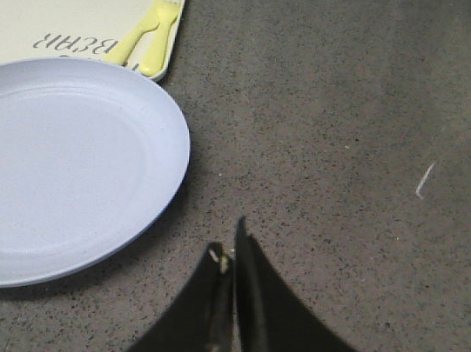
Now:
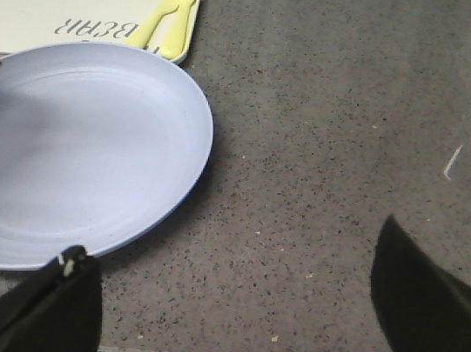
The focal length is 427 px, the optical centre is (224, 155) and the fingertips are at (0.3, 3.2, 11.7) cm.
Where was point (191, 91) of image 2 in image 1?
[170, 108]
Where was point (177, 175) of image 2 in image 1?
[153, 192]
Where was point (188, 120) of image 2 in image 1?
[165, 137]
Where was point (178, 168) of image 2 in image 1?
[154, 185]
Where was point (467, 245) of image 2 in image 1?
[434, 264]
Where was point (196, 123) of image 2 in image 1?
[173, 141]
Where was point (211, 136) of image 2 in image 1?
[187, 154]
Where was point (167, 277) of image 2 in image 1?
[140, 295]
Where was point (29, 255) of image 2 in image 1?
out of view
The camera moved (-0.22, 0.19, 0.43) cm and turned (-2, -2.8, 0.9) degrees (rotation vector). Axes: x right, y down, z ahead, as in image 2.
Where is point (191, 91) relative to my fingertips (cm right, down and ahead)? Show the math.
Match in image 1: (170, 108)
Lens distortion: small
Without the rotation = (170, 108) rotated by (2, 2.8, -0.9) degrees = (190, 94)
Disparity in y = 94 - 91 = 3 px, too small to triangulate
Depth ≈ 36.3 cm
Right of the camera = (x - centre x) × depth / focal length = (191 - 224) × 36.3 / 427 = -2.8 cm
Down from the camera = (y - centre y) × depth / focal length = (91 - 155) × 36.3 / 427 = -5.4 cm
From the fingertips = (right, down, depth) - fingertips = (-2.8, -5.4, 36.3) - (0.3, 3.2, 11.7) = (-3.1, -8.6, 24.6) cm
Between the fingers? no
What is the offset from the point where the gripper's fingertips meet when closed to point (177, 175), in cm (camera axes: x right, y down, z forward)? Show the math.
Match in image 1: (153, 192)
Lens distortion: small
Without the rotation = (153, 192) rotated by (2, 2.8, -0.9) degrees = (175, 178)
Disparity in y = 178 - 175 = 3 px, too small to triangulate
Depth ≈ 32.5 cm
Right of the camera = (x - centre x) × depth / focal length = (177 - 224) × 32.5 / 427 = -3.6 cm
Down from the camera = (y - centre y) × depth / focal length = (175 - 155) × 32.5 / 427 = 1.5 cm
From the fingertips = (right, down, depth) - fingertips = (-3.6, 1.5, 32.5) - (0.3, 3.2, 11.7) = (-3.9, -1.7, 20.8) cm
Between the fingers? no
